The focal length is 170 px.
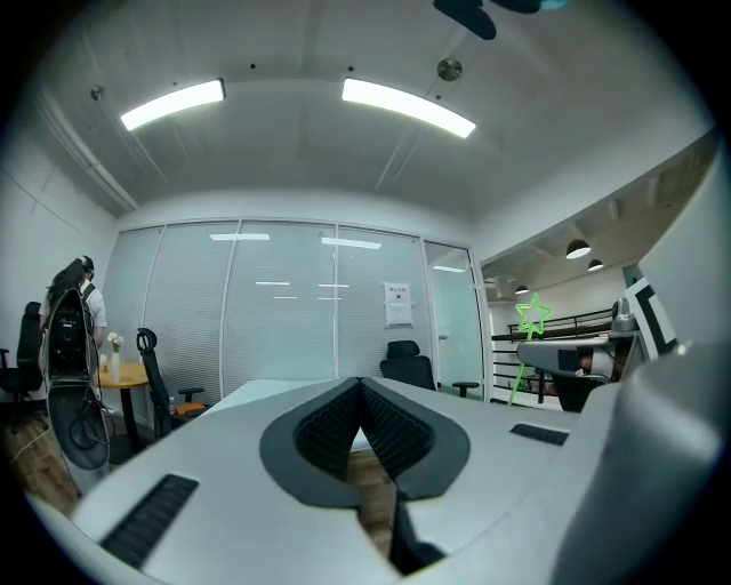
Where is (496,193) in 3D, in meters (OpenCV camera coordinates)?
(2.155, -1.611, 2.189)

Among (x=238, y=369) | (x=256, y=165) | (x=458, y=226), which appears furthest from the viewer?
(x=458, y=226)

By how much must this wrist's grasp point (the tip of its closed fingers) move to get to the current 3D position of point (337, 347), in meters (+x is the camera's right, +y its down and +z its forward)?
(-0.277, 0.508, 1.559)

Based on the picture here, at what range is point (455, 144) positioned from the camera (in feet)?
6.568

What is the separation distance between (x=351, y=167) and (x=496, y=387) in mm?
4116

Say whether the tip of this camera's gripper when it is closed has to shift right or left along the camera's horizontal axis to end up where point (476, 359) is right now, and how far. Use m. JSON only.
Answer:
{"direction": "right", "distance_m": 1.662}

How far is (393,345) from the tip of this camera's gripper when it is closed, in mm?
1721

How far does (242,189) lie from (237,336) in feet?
5.978

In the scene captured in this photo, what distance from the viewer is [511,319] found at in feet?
17.652

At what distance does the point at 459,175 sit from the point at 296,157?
2736 mm

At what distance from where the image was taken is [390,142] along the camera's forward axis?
6.646ft

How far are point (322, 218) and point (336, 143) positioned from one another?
1251mm

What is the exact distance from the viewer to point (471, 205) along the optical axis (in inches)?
110.25

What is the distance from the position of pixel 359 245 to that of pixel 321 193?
87.6cm

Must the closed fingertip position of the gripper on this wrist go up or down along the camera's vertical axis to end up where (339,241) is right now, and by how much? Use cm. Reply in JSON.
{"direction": "up", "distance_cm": 63.9}

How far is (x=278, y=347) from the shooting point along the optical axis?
1.519 meters

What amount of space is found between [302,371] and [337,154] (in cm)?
290.3

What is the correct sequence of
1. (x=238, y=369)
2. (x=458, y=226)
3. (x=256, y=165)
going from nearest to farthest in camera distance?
(x=238, y=369), (x=256, y=165), (x=458, y=226)

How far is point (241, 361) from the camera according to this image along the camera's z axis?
1.391 meters

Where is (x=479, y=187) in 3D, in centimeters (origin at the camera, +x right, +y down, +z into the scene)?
(207.6, -188.7, 250.7)

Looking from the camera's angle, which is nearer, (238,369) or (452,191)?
(238,369)

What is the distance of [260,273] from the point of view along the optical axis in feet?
5.357

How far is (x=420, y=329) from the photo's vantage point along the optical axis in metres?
1.976

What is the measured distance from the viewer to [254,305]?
1.547 m

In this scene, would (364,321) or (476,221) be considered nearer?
(364,321)

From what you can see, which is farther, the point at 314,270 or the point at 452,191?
the point at 452,191

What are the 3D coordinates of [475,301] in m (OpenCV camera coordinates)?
(1.738, 0.142, 2.422)
